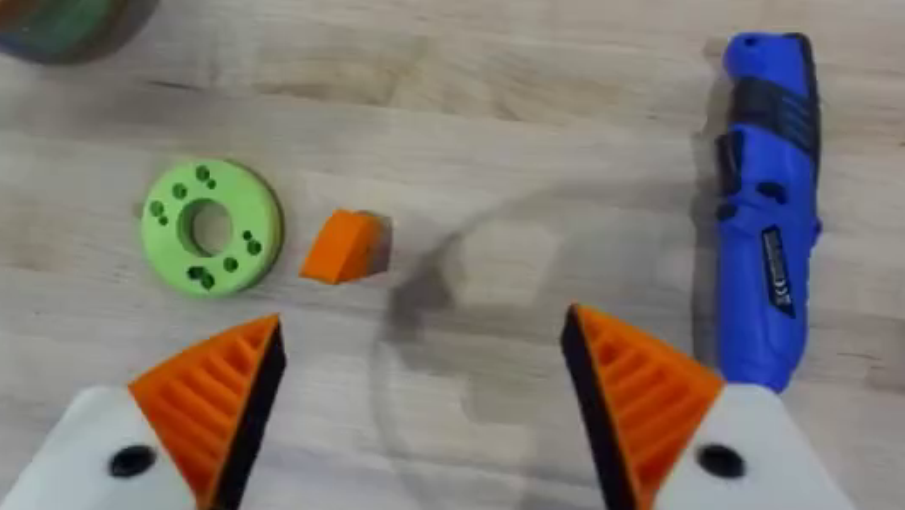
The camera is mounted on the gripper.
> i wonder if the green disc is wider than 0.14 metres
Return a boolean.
false
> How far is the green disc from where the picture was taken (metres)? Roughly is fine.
0.40 metres
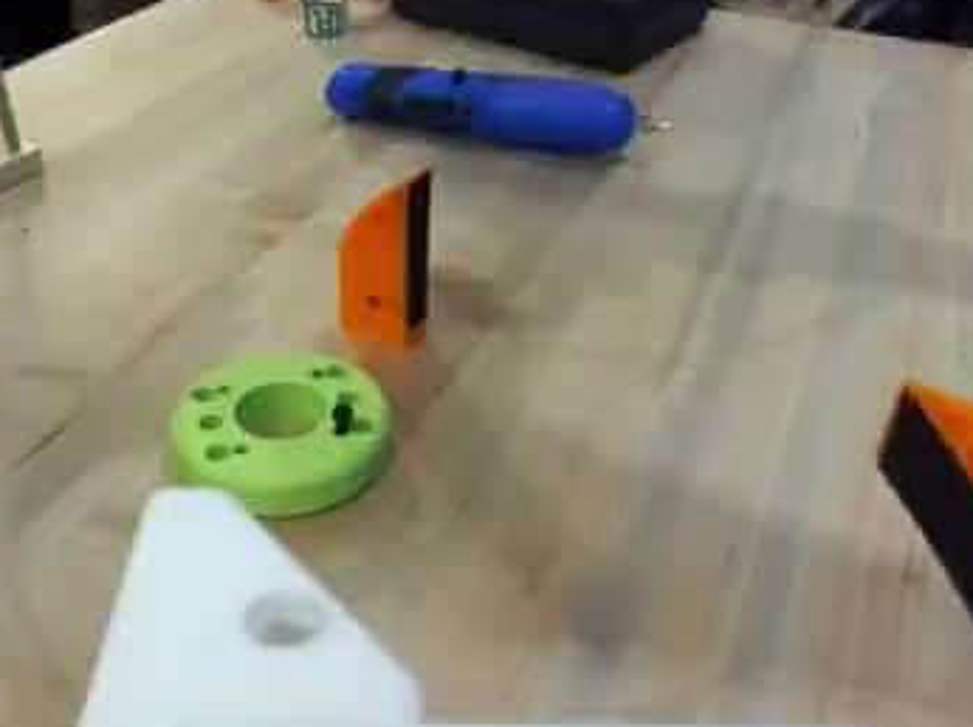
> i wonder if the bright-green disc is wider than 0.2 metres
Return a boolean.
false
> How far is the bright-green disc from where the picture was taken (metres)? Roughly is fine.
0.44 metres
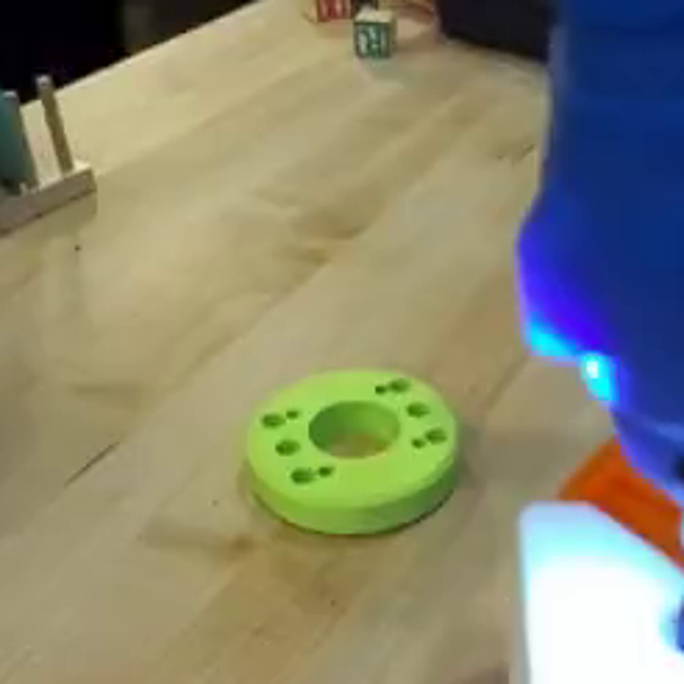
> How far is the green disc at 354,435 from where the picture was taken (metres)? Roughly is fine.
0.43 metres
